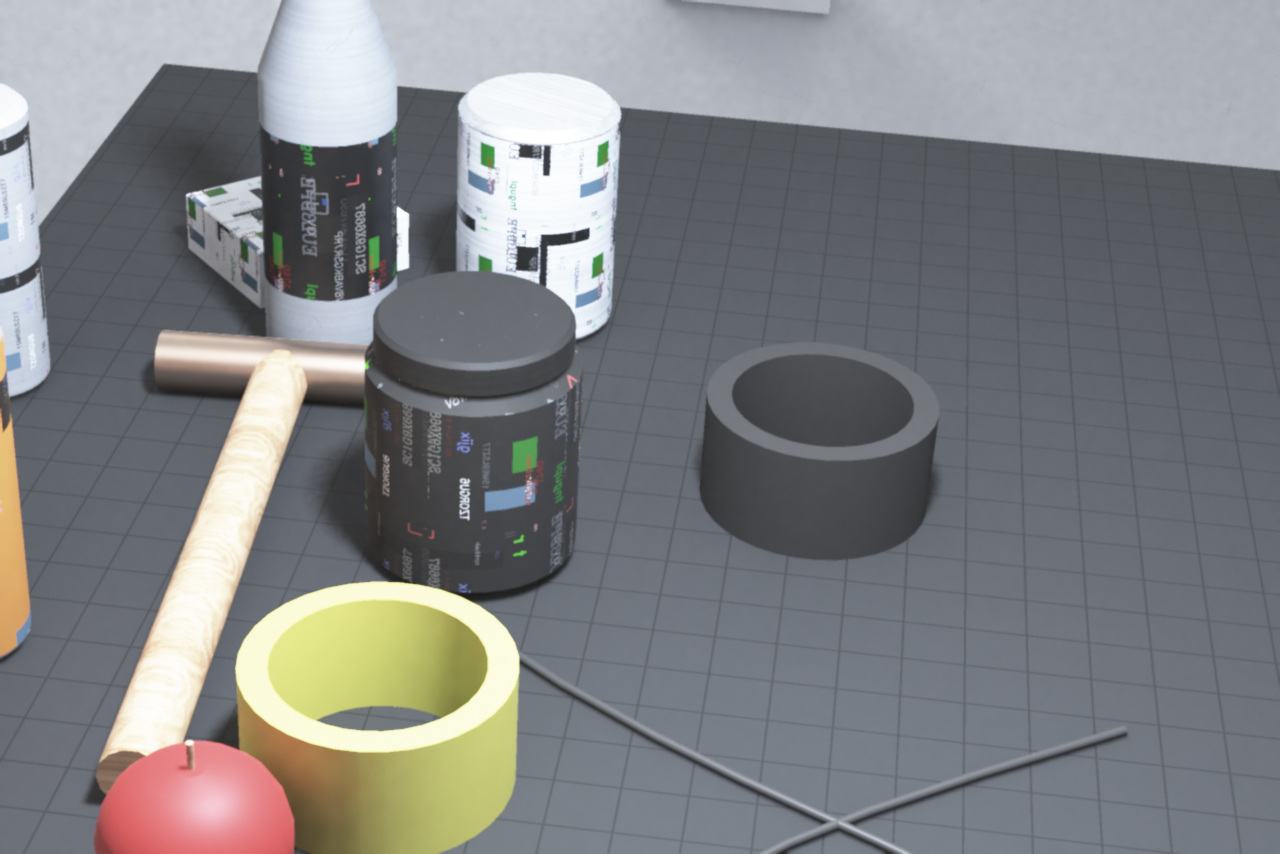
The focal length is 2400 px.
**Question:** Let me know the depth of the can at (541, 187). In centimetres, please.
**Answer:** 107.3

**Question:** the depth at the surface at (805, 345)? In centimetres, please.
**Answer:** 103.6

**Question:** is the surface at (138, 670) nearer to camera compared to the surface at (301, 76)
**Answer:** Yes.

